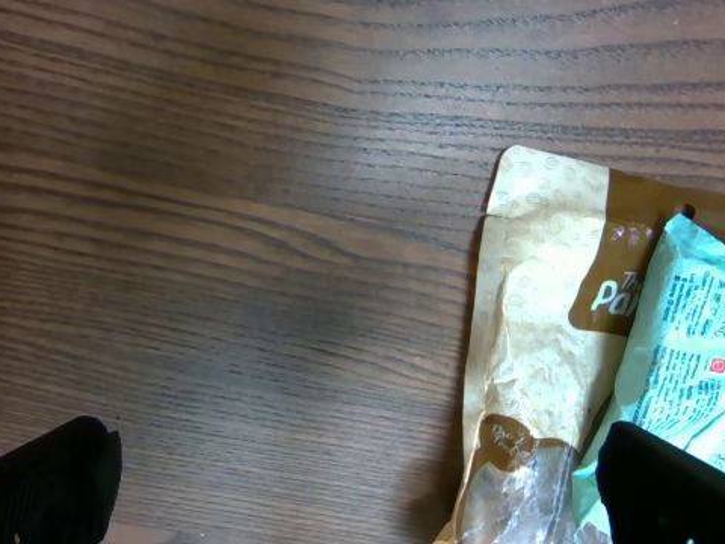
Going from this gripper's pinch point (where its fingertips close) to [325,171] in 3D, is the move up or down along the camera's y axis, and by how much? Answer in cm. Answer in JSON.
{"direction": "up", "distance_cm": 7.2}

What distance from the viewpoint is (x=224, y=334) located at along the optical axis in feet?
0.66

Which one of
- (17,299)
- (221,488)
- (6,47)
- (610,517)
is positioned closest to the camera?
(610,517)

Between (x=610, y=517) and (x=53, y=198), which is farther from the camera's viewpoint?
(x=53, y=198)

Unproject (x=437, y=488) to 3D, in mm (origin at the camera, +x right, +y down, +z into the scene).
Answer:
(35, 102, 231)

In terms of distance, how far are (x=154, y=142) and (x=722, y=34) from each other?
0.693 feet

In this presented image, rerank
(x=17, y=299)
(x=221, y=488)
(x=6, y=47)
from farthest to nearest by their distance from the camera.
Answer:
(x=221, y=488), (x=17, y=299), (x=6, y=47)

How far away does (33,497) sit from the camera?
0.237ft

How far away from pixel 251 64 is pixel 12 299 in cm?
13.2

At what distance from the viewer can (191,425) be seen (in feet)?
0.69

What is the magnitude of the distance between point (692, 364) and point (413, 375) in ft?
0.34

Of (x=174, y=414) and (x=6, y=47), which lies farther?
(x=174, y=414)

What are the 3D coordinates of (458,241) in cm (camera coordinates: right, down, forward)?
(3.8, -1.2, 19.6)

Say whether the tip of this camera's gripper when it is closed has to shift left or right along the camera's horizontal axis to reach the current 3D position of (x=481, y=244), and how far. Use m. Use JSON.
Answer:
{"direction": "right", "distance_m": 0.051}

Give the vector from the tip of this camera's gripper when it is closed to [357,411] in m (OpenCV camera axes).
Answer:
(0.002, 0.027, 0.120)

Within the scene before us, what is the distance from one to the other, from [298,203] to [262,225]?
1.7 cm

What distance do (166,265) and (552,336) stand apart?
15.3 cm

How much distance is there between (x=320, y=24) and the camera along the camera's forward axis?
0.17 metres

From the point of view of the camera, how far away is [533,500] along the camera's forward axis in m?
0.20

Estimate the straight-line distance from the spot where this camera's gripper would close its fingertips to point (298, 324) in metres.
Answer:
0.11

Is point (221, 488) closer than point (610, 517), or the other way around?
point (610, 517)

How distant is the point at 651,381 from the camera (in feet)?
0.59

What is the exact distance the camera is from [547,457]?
0.636ft

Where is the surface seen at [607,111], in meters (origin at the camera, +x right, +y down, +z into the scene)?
(0.092, -0.060, 0.186)

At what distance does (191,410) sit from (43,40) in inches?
5.95

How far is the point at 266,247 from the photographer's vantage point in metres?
0.19

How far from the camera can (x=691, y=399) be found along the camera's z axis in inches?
7.11
